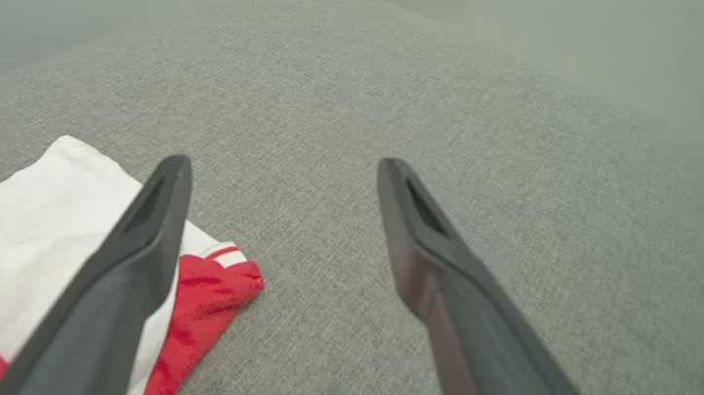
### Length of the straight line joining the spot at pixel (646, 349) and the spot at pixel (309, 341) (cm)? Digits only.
16.4

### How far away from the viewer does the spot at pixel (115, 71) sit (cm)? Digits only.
31.8

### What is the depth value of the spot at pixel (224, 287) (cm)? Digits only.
19.1

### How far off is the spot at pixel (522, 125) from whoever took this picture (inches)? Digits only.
14.4

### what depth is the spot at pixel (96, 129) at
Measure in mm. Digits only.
263

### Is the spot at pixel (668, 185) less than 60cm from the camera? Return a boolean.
true

